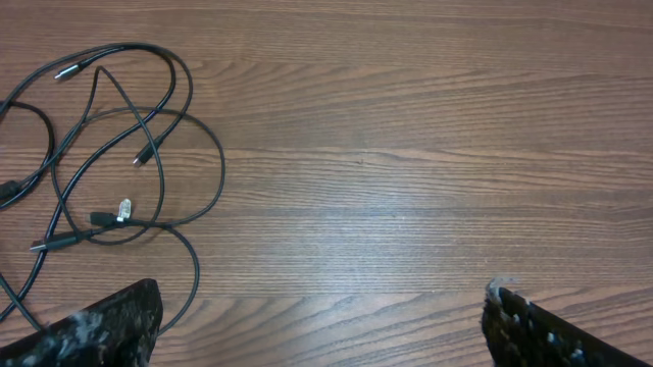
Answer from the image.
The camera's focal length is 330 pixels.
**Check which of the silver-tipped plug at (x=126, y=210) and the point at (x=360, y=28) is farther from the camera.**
the point at (x=360, y=28)

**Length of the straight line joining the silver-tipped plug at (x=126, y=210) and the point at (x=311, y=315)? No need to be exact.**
approximately 21 cm

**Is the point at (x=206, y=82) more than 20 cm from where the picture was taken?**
yes

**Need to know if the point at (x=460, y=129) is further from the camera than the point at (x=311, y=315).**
yes

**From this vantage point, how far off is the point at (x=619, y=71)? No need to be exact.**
approximately 47 cm

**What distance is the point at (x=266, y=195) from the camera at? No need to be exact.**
approximately 36 cm

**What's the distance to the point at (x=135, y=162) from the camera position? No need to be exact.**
approximately 36 cm

